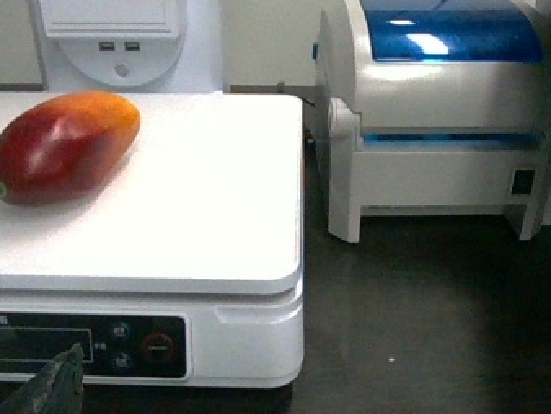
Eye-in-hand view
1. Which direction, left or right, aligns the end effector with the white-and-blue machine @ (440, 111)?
right
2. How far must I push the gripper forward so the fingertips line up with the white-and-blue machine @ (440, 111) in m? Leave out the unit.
0.381
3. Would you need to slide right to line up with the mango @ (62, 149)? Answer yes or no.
no
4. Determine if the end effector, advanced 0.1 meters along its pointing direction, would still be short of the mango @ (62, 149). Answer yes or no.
yes
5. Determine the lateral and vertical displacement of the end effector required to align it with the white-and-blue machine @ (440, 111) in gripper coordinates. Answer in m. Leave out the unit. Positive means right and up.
0.100, -0.102
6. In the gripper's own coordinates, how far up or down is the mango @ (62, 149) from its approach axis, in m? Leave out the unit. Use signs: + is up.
-0.084
